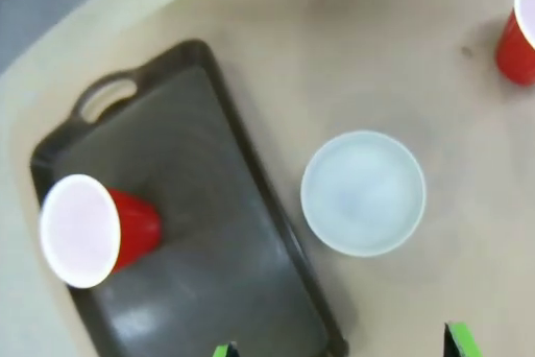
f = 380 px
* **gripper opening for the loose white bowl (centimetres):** 11
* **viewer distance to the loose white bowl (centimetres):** 38
